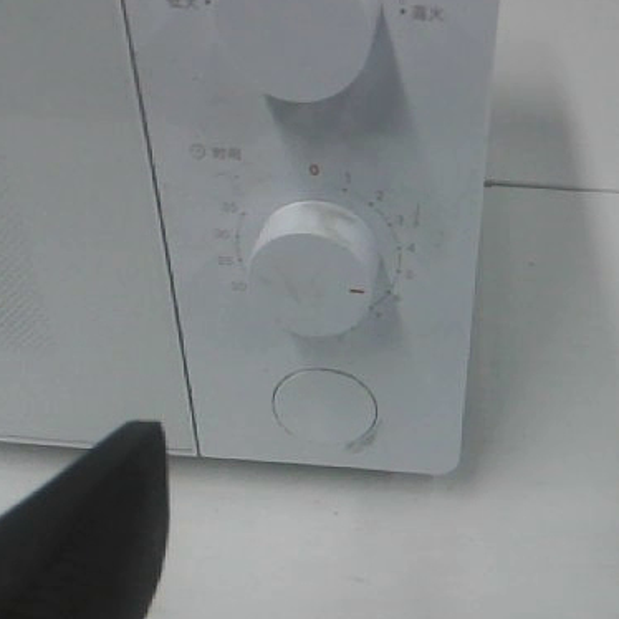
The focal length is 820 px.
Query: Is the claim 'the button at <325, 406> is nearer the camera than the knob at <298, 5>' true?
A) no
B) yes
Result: A
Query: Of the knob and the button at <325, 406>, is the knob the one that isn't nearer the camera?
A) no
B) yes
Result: A
